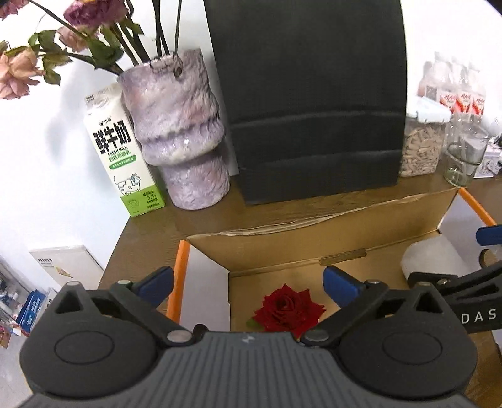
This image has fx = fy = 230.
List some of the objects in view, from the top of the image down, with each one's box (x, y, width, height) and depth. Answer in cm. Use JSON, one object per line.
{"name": "purple ceramic vase", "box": [118, 49, 111, 161], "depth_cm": 26.7}
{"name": "clear plastic bottle", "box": [417, 61, 16, 36], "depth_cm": 33.1}
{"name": "green white milk carton", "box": [84, 83, 81, 134], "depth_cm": 30.2}
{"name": "white round object", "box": [406, 95, 45, 28], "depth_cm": 26.7}
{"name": "clear plastic jar", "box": [399, 97, 52, 80], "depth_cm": 26.4}
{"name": "open cardboard box", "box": [167, 188, 335, 220], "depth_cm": 24.4}
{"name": "white round object", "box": [401, 235, 69, 45], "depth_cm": 17.9}
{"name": "white box", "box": [30, 245, 74, 45], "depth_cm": 71.1}
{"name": "red rose", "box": [253, 284, 73, 54], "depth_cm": 19.3}

